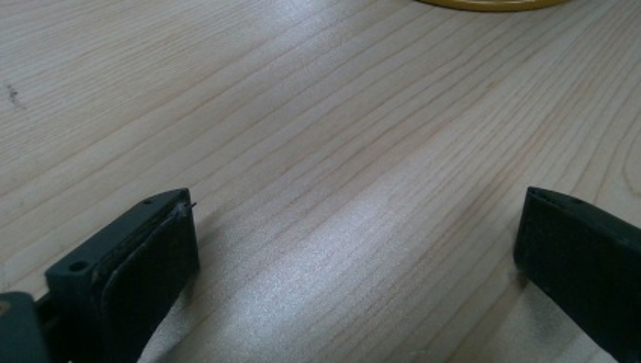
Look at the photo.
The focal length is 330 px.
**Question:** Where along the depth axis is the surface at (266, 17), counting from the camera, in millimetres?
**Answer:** approximately 146 millimetres

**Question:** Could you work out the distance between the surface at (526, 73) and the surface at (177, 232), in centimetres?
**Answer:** approximately 13.9 centimetres

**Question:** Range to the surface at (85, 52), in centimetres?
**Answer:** approximately 13.7 centimetres

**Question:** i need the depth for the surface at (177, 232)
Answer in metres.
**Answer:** approximately 0.078 metres

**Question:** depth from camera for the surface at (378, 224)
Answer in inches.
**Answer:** approximately 4.1 inches

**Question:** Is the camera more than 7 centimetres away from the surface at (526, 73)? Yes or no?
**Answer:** yes

